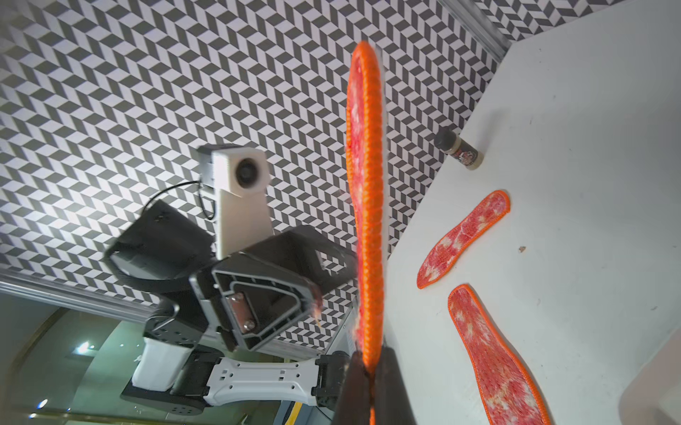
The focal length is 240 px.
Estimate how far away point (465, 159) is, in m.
0.47
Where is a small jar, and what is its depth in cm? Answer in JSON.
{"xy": [455, 146], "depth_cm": 45.0}
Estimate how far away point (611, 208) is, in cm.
27.3
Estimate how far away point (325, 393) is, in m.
0.40
